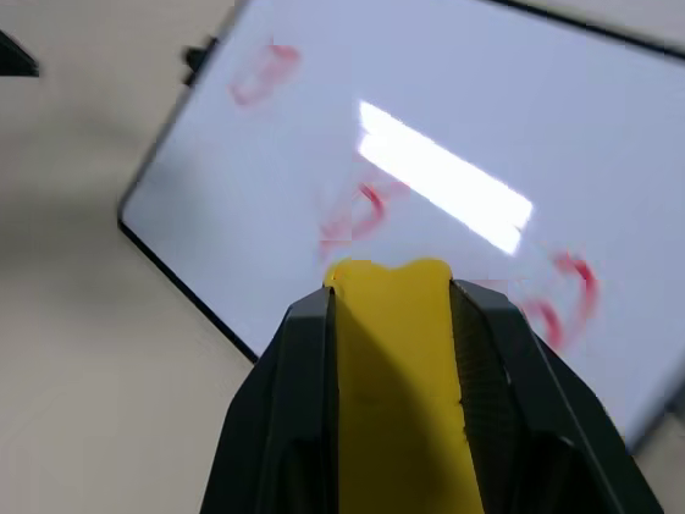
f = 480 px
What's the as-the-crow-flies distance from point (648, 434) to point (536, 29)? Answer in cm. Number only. 15.7
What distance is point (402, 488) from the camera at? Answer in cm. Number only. 8.3
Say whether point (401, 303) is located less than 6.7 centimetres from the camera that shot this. no
